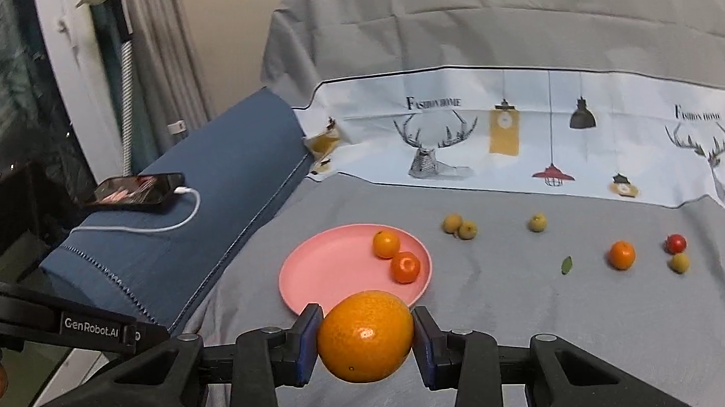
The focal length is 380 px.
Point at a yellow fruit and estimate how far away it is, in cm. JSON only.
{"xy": [454, 220], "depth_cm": 56.8}
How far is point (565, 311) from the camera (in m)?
0.405
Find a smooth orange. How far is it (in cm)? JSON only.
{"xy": [366, 335], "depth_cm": 11.5}
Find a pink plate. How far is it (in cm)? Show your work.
Location: (335, 264)
Edge pixels: (280, 273), (431, 261)
Apparent span = sqrt((431 - 280)**2 + (273 - 261)**2) = 151 px
Physical span ~ 20.2 cm
Depth = focal length * physical span / apparent span = 380 * 20.2 / 151 = 50.8 cm
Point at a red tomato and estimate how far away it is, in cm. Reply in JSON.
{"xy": [674, 245], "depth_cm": 42.3}
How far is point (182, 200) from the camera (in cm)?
47.0
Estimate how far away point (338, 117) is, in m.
0.822
